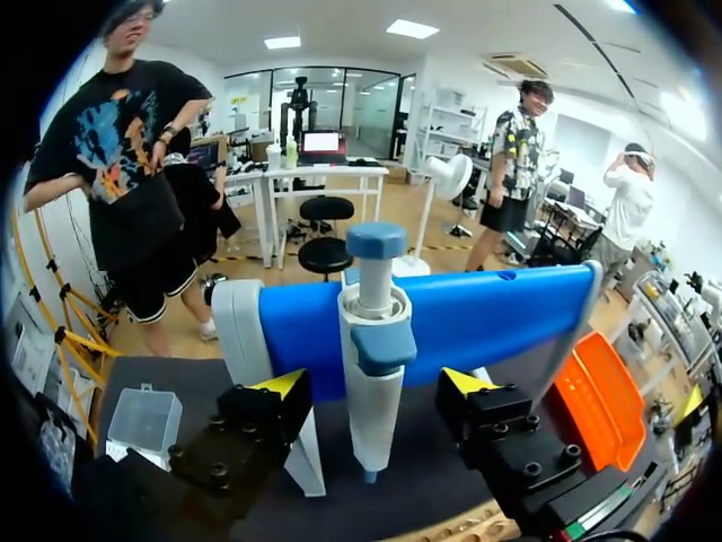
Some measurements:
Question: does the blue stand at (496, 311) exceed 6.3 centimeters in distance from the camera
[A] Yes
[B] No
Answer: [A]

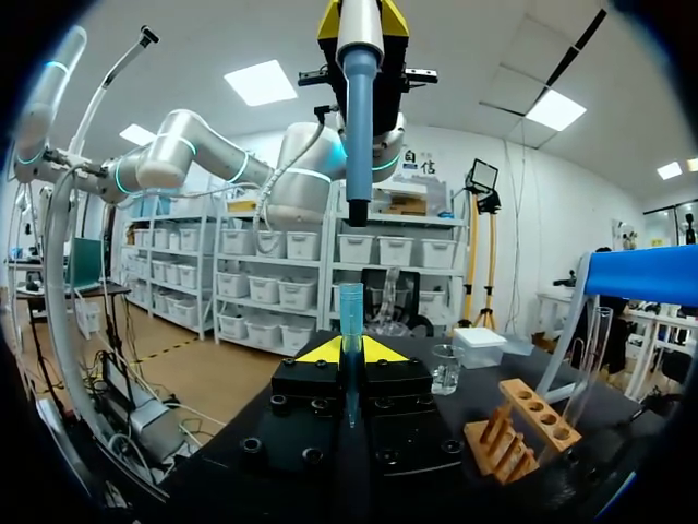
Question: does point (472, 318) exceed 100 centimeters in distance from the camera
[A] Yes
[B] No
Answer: [A]

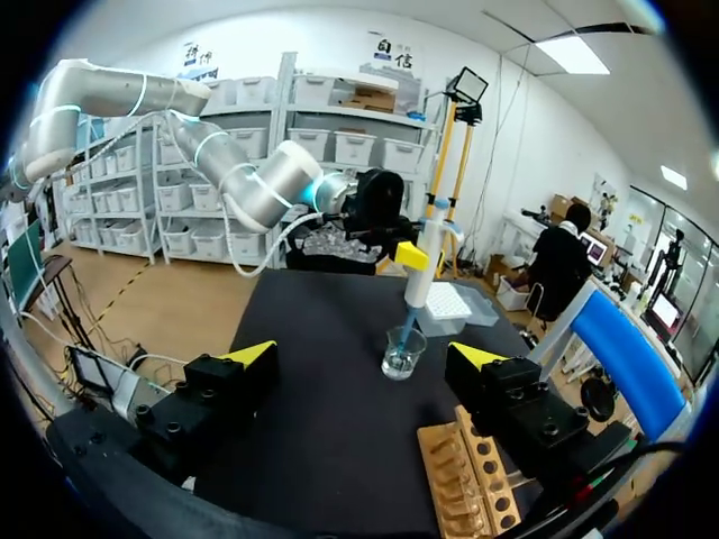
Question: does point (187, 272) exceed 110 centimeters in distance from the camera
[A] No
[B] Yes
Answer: [B]

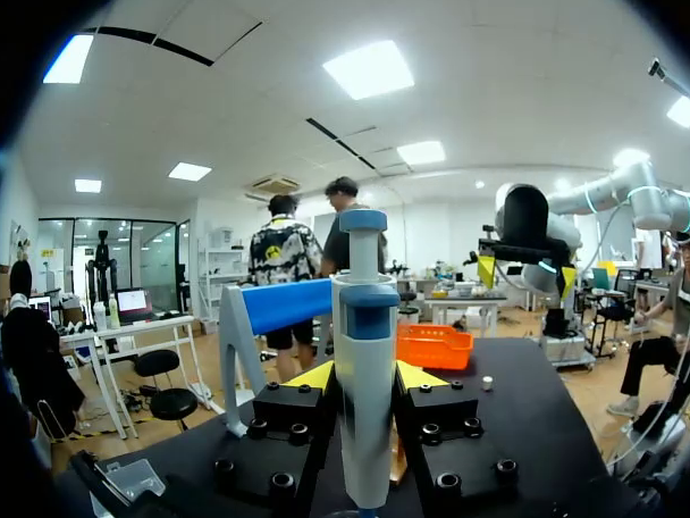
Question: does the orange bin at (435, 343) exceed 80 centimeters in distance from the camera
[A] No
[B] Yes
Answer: [A]

